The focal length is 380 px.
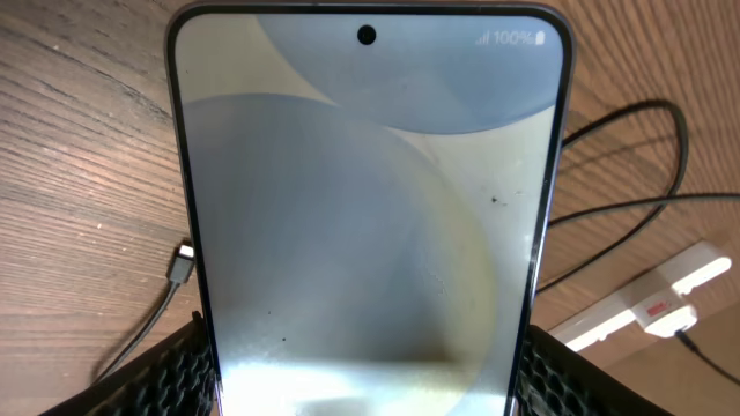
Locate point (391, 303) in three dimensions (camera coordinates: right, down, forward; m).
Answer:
(0.005, 0.021, 0.084)

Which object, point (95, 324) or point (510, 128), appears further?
point (95, 324)

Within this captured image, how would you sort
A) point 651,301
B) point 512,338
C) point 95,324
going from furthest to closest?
point 651,301 > point 95,324 > point 512,338

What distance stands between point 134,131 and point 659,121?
0.950 ft

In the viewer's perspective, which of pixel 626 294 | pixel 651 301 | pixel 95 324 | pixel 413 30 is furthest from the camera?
pixel 626 294

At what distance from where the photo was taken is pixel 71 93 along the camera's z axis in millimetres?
134

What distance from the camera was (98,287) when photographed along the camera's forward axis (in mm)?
210

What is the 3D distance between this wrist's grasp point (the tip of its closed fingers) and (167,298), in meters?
0.183

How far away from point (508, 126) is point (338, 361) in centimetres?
6.5

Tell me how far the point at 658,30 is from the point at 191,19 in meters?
0.215

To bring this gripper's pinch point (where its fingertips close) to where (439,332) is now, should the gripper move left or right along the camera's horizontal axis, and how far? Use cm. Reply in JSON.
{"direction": "right", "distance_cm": 1.7}

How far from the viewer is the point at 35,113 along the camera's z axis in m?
0.136

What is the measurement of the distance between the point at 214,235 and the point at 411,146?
0.149 feet

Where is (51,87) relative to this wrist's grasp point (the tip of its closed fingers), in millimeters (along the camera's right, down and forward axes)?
(-112, -77, 36)

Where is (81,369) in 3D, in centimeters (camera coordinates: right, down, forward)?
(-20.6, 11.4, 26.5)

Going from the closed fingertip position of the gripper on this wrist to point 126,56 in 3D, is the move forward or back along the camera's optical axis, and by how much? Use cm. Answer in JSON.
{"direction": "forward", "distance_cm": 3.5}

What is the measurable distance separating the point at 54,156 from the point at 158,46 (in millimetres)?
66

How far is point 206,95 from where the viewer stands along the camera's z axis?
0.233 ft

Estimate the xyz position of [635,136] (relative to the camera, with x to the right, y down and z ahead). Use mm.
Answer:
(169, -46, 237)

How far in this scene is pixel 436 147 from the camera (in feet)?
0.240

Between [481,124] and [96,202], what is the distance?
0.177m

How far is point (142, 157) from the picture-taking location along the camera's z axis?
0.524 feet

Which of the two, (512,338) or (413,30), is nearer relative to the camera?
(413,30)

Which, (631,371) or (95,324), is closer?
(95,324)

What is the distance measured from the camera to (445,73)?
0.069 metres

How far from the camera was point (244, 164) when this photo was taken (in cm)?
7.5

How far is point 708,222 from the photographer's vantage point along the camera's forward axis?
368 millimetres
